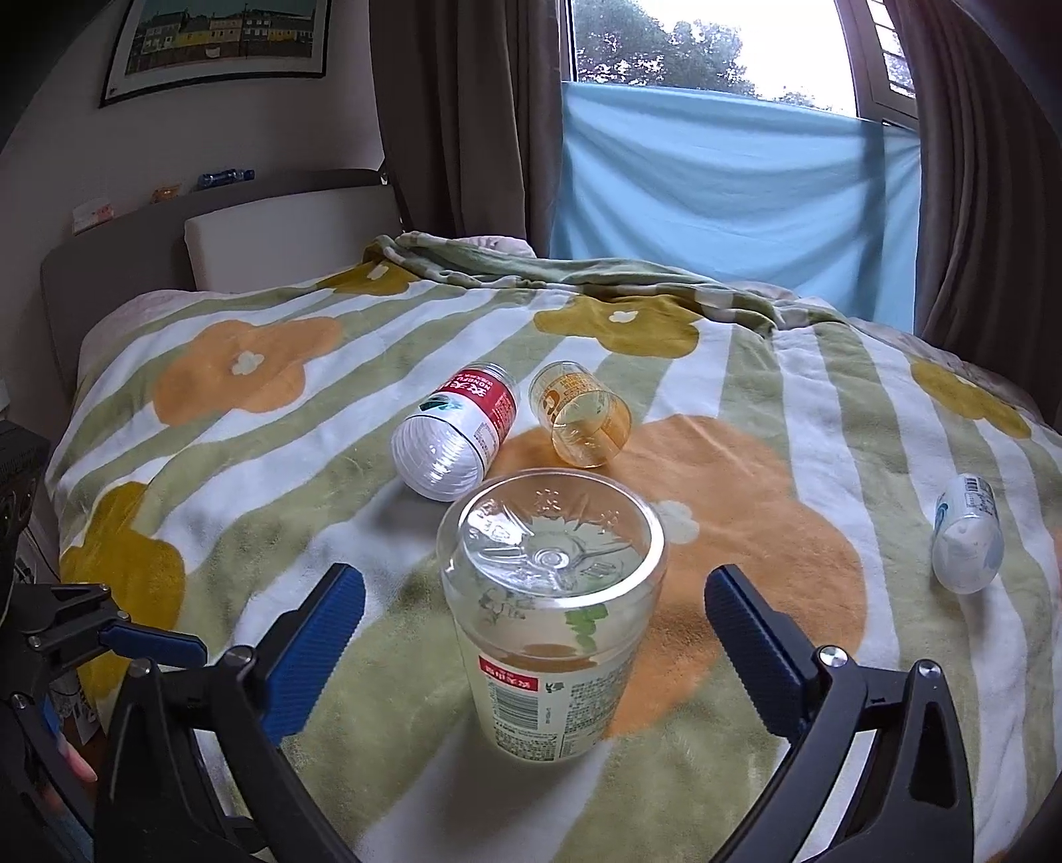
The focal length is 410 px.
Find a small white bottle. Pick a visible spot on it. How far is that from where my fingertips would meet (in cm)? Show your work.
Where the fingertips would meet: at (534, 566), depth ≈ 12.9 cm
Small white bottle: at (444, 447), depth ≈ 24.2 cm
Ahead = object depth - fingertip depth = 24.2 - 12.9 = 11.3 cm
Right of the fingertips ≈ -5.3 cm
Down from the fingertips ≈ -4.0 cm
Straight-line distance = sqrt(ahead^2 + right^2 + down^2) = sqrt(11.3^2 + (-5.3)^2 + (-4.0)^2) = 13.1 cm
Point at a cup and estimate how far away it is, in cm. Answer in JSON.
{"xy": [584, 417], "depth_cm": 28.3}
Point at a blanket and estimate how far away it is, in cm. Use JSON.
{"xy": [223, 463], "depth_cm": 28.5}
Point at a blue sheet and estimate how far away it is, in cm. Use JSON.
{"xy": [724, 187], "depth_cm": 80.9}
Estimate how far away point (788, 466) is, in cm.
27.5
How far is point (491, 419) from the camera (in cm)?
27.3
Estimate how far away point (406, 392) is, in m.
0.413
